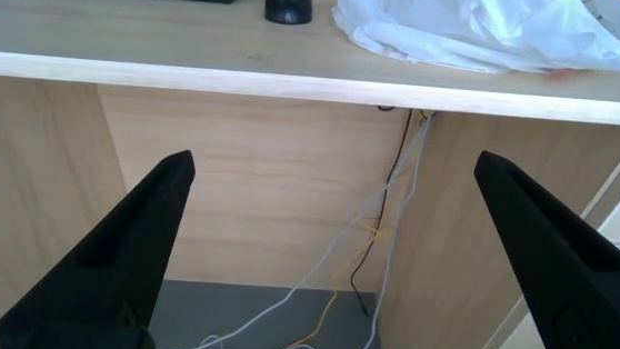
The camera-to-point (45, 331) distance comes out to 2.5 in.
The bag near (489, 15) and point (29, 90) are 26.7 in apart.
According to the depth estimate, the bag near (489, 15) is 9.5 in from the camera.
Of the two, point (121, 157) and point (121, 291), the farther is point (121, 157).
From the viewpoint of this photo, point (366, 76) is 10.8 in away.
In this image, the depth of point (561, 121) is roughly 15.7 in.
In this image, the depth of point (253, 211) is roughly 38.2 in.
